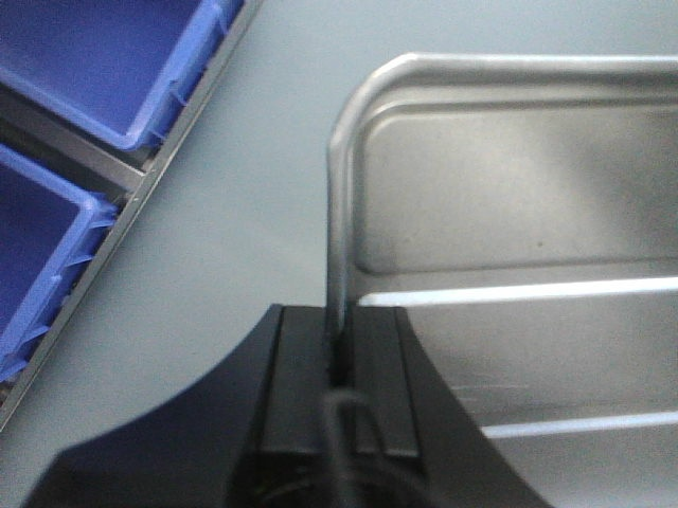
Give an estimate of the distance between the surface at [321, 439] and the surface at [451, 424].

about 19 mm

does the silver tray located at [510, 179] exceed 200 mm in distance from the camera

no

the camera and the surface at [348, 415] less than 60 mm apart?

no

